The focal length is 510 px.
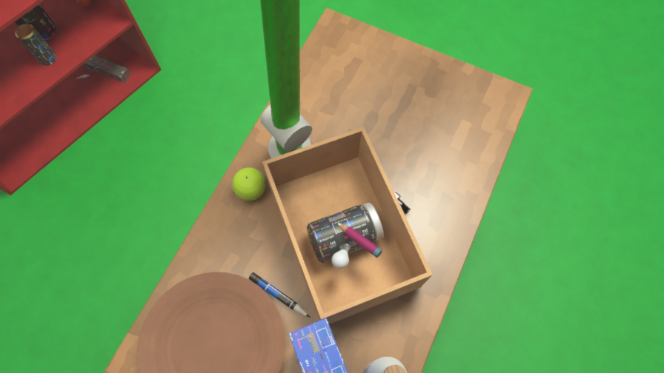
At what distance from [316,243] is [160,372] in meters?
0.354

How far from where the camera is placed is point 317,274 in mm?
962

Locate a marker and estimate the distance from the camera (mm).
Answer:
[276,293], 936 mm

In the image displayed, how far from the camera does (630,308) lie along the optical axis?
1.546 meters

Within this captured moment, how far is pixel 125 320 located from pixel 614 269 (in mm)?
1519

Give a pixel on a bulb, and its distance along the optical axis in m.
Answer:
(341, 257), 0.880 m

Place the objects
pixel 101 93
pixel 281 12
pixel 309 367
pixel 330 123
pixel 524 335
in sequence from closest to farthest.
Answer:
pixel 281 12 < pixel 309 367 < pixel 330 123 < pixel 524 335 < pixel 101 93

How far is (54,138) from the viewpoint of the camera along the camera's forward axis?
1730mm

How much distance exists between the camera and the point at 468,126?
1085mm

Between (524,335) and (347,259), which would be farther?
(524,335)

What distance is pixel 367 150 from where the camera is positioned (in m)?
0.956

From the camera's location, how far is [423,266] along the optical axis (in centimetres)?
85.6

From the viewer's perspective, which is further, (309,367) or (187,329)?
(187,329)

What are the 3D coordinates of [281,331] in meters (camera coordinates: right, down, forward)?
(-0.091, 0.261, 0.908)

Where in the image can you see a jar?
(335, 236)

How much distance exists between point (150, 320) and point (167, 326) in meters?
0.033

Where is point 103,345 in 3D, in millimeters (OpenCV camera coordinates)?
(-676, 472, 1494)

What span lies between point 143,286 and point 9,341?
0.408m

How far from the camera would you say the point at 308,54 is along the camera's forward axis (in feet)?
3.773

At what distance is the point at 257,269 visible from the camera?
968 mm
